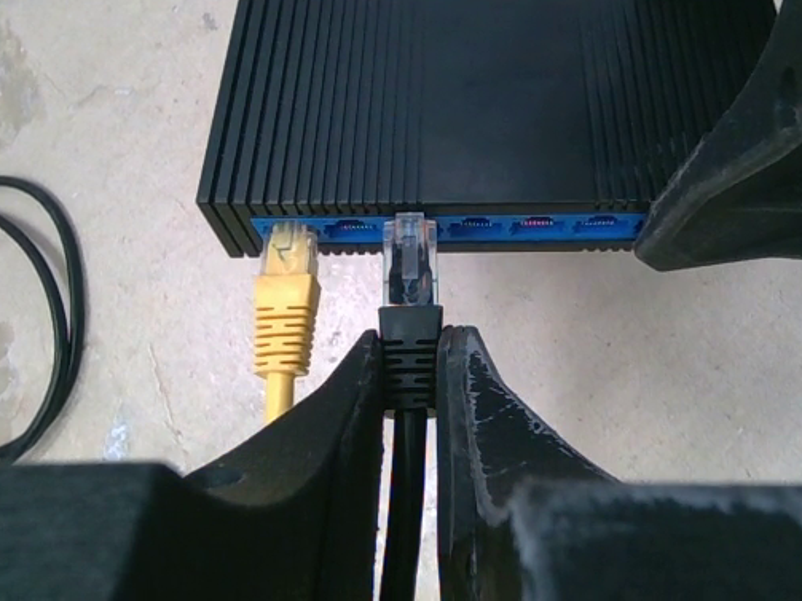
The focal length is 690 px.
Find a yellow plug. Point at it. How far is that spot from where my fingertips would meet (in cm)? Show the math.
Where the fingertips would meet: at (424, 337), depth ~ 14.8 cm
Yellow plug: at (289, 282), depth ~ 15.1 cm
Ahead = object depth - fingertip depth = 15.1 - 14.8 = 0.3 cm
Right of the fingertips ~ -3.0 cm
Down from the fingertips ~ -1.1 cm
Total distance = sqrt(ahead**2 + right**2 + down**2) = sqrt(0.3**2 + (-3.0)**2 + (-1.1)**2) = 3.2 cm
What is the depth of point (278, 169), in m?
0.154
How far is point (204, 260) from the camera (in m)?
0.294
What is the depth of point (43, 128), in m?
0.330
